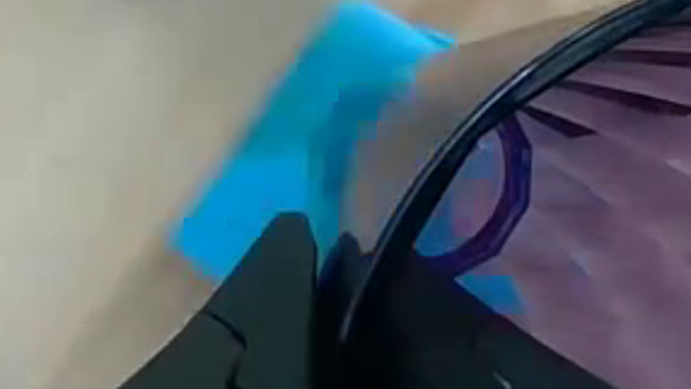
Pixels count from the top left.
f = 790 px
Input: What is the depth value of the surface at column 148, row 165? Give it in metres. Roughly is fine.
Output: 0.24 metres
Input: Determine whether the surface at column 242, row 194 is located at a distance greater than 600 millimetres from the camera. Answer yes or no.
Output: no
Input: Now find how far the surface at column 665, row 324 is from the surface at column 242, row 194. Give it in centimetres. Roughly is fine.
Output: 23 centimetres
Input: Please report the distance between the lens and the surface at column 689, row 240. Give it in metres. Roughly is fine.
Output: 0.15 metres
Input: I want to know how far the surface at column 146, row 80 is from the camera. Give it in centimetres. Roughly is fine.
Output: 25 centimetres
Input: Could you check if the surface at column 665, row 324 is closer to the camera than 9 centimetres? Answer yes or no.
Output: no
